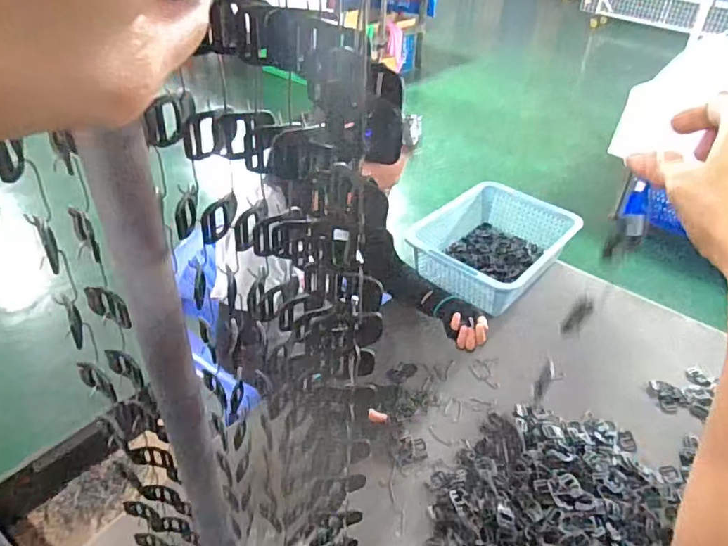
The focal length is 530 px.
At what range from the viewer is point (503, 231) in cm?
149.0

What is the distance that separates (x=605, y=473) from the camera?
864 millimetres

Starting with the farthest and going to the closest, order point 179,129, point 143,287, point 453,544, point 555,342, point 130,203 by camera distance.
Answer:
1. point 555,342
2. point 453,544
3. point 179,129
4. point 143,287
5. point 130,203

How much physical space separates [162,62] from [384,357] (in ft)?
3.32

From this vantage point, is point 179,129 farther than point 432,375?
No

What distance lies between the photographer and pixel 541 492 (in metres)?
0.84

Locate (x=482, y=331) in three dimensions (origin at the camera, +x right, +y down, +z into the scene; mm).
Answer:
(233, 115, 1030)

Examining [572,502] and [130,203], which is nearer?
[130,203]

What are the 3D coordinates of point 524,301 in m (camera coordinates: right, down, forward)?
(0.379, 0.068, 1.233)

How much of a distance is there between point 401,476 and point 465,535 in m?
0.14

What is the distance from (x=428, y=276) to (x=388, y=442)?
471mm

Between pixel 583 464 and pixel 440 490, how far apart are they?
25.0 centimetres

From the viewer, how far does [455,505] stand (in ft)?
2.73

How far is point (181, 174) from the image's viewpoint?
0.36 meters

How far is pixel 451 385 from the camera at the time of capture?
1048 millimetres

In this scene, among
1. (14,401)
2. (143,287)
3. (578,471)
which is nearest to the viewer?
(143,287)

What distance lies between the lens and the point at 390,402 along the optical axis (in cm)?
99.5

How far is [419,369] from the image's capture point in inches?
42.66

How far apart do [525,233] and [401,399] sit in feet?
2.22

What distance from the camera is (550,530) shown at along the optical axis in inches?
30.96

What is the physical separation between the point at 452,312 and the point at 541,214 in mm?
515

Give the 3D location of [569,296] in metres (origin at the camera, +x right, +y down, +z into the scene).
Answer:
(0.489, 0.056, 1.236)

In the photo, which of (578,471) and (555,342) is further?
(555,342)
